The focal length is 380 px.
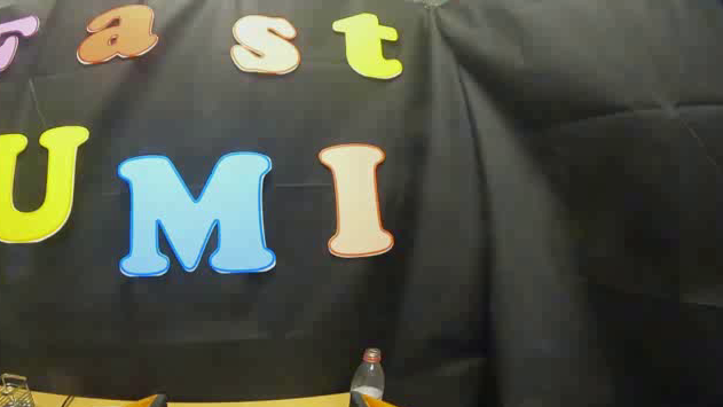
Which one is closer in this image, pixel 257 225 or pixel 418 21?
pixel 257 225

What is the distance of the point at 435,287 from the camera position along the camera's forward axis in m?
0.90

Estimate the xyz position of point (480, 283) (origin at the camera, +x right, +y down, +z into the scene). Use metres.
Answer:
(0.325, 0.225, 0.920)

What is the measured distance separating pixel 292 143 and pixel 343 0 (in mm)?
610

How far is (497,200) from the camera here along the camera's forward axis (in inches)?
35.60

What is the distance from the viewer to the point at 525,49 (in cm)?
87.2

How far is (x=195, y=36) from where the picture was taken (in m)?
0.81

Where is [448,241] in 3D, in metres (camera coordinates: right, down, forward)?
(0.228, 0.104, 0.930)

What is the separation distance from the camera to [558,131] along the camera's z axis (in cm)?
80.0

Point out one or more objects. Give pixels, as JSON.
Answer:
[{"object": "wall", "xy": [614, 227]}]

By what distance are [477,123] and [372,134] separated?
30.3 cm

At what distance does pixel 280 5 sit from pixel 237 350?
1074 millimetres

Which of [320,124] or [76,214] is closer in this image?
[76,214]

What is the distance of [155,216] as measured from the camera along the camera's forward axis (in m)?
0.71

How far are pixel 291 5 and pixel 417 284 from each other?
95.4 centimetres

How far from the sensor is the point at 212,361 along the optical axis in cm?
71.1

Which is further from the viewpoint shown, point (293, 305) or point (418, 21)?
point (418, 21)

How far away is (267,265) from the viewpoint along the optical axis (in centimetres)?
79.5
